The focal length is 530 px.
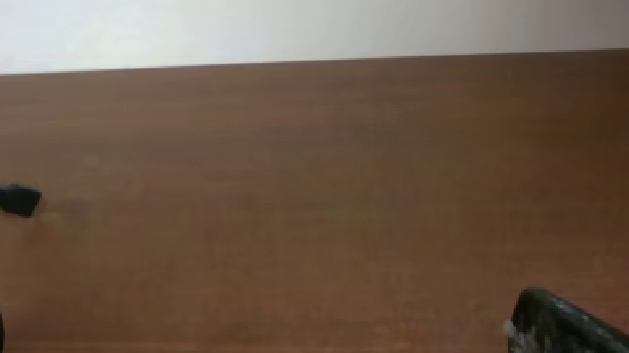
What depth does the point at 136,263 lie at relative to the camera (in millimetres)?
342

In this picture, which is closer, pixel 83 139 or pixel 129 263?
pixel 129 263

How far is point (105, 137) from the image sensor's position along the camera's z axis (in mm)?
471

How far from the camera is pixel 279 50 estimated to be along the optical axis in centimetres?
60.4

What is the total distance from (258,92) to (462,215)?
0.837 feet

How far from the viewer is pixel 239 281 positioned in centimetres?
33.3

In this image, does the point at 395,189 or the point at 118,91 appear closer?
the point at 395,189

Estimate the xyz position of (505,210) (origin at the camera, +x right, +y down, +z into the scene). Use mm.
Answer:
(136, 23, 395)

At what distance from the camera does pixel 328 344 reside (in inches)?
11.71

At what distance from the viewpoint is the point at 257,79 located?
1.886 feet

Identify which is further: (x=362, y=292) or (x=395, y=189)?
(x=395, y=189)

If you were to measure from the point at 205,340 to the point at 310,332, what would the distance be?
0.192 ft

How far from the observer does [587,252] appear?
361 millimetres

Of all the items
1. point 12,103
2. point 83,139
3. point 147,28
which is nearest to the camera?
point 83,139

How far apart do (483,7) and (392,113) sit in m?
0.195

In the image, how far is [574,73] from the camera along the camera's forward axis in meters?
0.592

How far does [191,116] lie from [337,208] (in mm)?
195

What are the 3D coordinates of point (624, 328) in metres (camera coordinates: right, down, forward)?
(0.169, 0.082, 0.313)

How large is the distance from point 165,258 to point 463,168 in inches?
9.68

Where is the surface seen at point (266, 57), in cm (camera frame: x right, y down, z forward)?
(-5.7, -14.1, 60.7)

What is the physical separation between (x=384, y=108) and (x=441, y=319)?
257 mm

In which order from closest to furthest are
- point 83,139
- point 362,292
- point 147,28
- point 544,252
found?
point 362,292, point 544,252, point 83,139, point 147,28

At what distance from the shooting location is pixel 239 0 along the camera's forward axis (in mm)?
566
